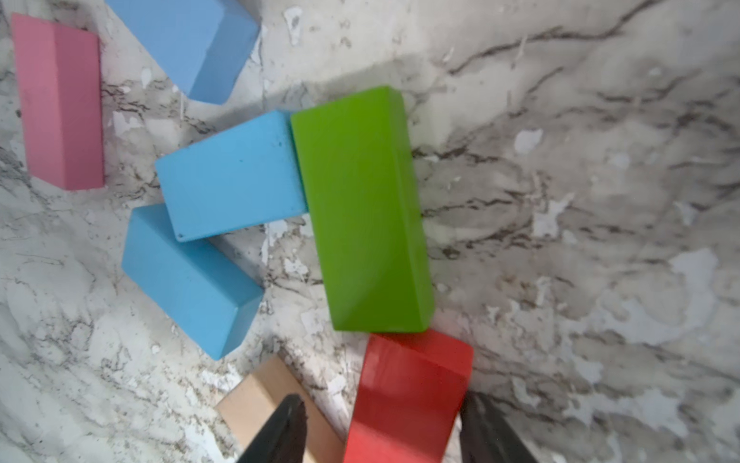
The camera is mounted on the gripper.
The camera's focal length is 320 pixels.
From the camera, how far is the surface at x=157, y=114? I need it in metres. Close to 0.129 metres.
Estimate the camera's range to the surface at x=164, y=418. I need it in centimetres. Around 17.0 centimetres.
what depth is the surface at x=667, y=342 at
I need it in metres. Roughly 0.077 metres.
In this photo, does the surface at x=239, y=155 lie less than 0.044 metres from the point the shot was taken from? No
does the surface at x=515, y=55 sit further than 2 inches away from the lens Yes
